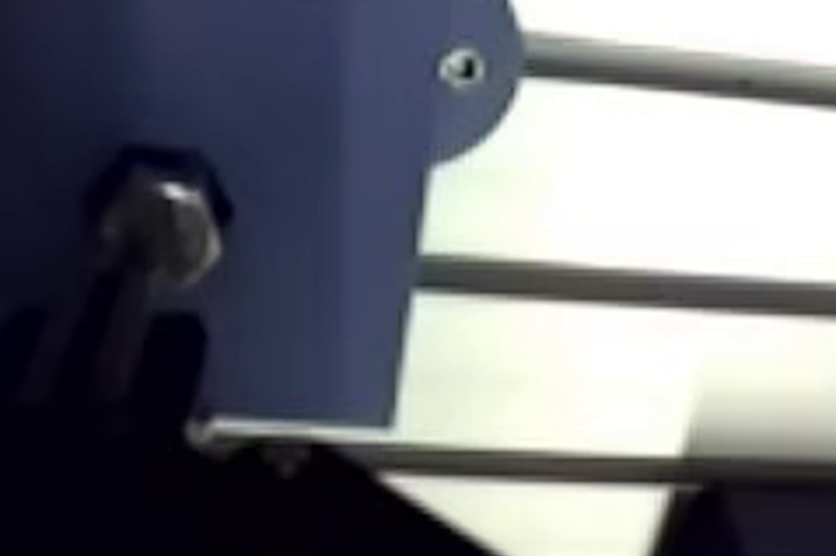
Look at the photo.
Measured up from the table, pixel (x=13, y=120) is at 7.0 cm.
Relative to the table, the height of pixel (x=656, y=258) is 0.0 cm.
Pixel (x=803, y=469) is 0.0 cm above the table.
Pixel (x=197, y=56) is 7.0 cm above the table.
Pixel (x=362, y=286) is 7.0 cm above the table.
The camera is 23.5 cm above the table.
